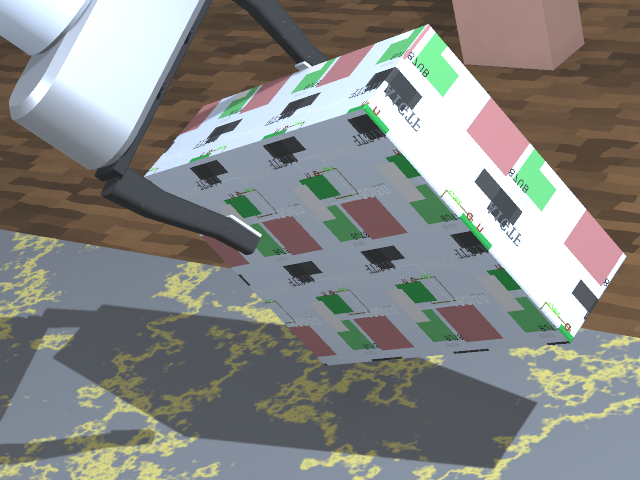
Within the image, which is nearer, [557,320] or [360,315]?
[557,320]

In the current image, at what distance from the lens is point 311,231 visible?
36.28 inches

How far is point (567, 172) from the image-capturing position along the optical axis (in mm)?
2753

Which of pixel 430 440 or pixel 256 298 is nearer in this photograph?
pixel 430 440

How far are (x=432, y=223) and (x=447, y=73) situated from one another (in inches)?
2.91

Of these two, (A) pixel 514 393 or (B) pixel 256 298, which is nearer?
(A) pixel 514 393

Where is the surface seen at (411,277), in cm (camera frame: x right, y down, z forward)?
(4.8, 2.0, 89.6)

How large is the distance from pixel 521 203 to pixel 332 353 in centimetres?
21.7

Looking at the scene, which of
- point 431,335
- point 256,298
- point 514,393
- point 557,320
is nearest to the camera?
point 557,320

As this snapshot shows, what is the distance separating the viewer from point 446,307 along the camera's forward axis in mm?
899

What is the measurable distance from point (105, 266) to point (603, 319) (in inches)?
47.27

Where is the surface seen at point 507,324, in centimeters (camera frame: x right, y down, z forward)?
(9.6, 4.3, 87.5)

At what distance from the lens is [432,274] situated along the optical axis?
881 mm

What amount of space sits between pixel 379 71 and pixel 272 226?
14.9 centimetres

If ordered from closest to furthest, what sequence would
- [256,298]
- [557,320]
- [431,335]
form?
[557,320] < [431,335] < [256,298]

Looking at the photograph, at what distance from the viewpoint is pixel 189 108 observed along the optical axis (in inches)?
131.90

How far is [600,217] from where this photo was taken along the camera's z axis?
8.519 feet

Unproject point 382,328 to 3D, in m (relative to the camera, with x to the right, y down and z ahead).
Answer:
(0.035, 0.049, 0.960)

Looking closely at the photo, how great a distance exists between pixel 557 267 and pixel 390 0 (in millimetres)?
2843

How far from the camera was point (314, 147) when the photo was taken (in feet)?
2.798

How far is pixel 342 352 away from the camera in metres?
1.014

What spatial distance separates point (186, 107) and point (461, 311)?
2.506 m

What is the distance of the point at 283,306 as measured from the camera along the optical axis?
1013 millimetres
